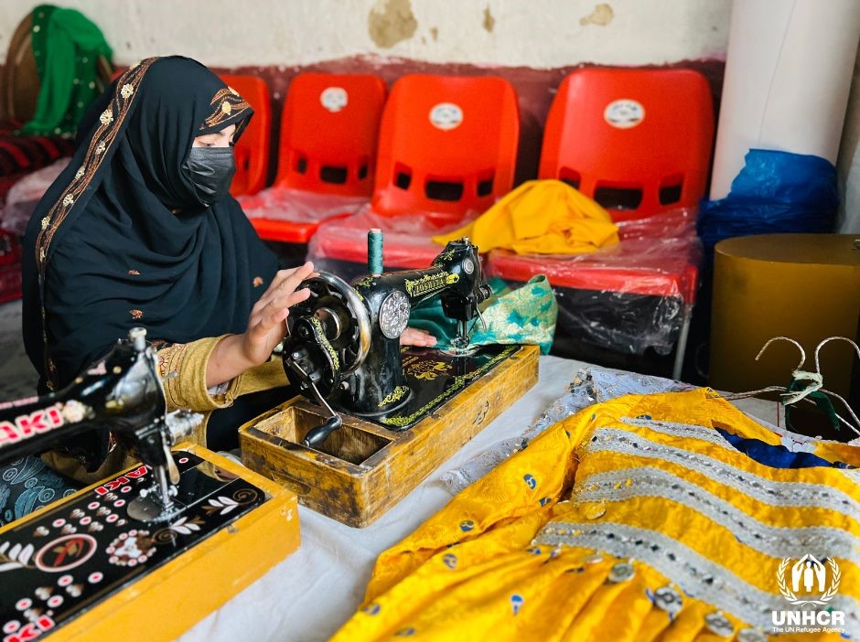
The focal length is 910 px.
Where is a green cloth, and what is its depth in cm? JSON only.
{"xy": [499, 316], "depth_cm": 170.7}
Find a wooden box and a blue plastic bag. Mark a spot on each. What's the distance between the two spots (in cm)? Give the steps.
Wooden box: at (373, 447), depth ≈ 132.8 cm
Blue plastic bag: at (773, 198), depth ≈ 216.3 cm
Gap in the image plane ≈ 101.9 cm
Depth gap = 216.3 - 132.8 = 83.5 cm
Straight-line distance = √(gap in the image plane² + depth gap²) = √(101.9² + 83.5²) = 131.7 cm
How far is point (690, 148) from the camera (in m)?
2.457
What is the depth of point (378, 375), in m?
1.370
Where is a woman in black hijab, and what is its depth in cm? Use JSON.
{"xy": [155, 251], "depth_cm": 159.0}
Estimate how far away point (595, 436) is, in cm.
129.5
